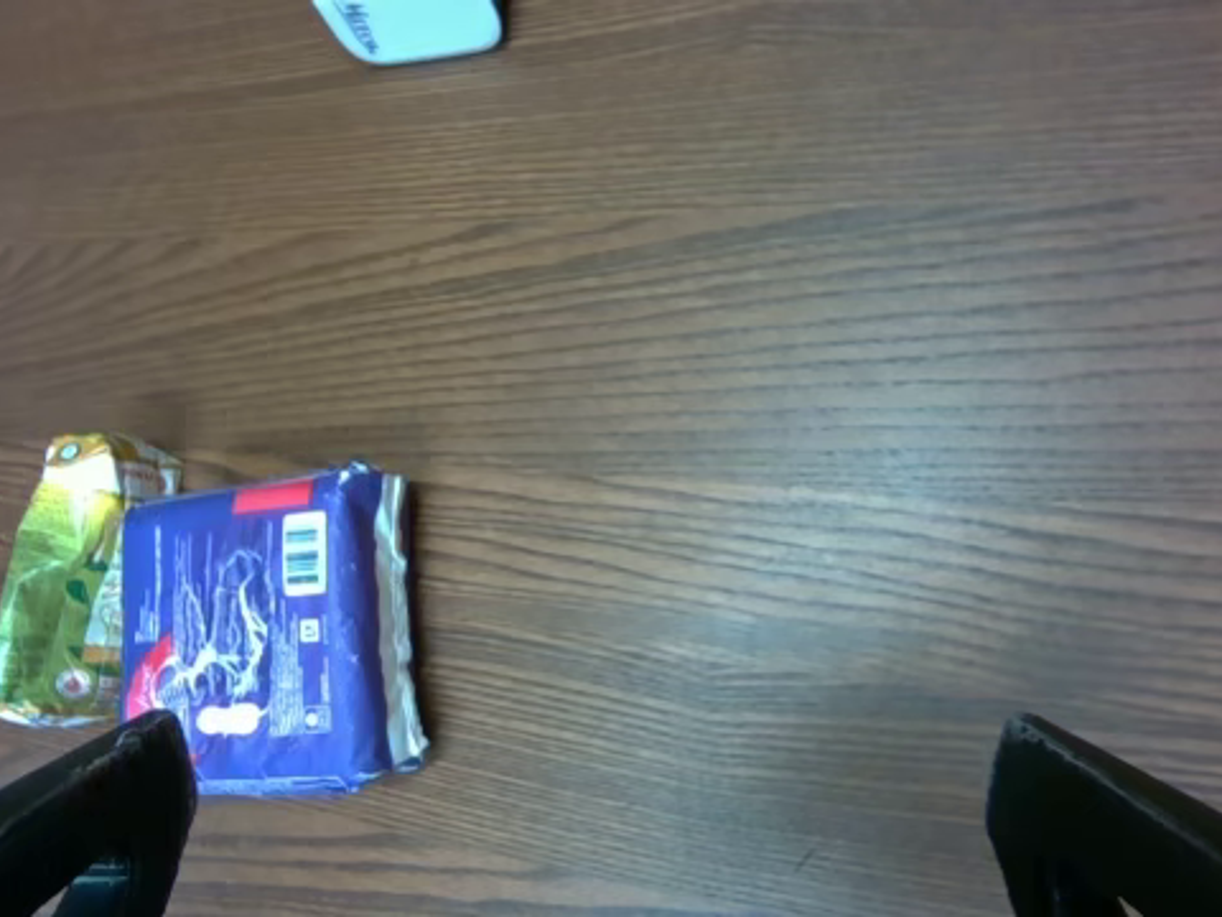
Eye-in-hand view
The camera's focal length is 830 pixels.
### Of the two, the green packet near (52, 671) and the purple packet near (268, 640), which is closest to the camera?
The purple packet.

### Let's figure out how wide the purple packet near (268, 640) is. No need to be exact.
0.12 meters.

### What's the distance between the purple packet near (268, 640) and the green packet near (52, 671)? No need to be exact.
0.14 meters.

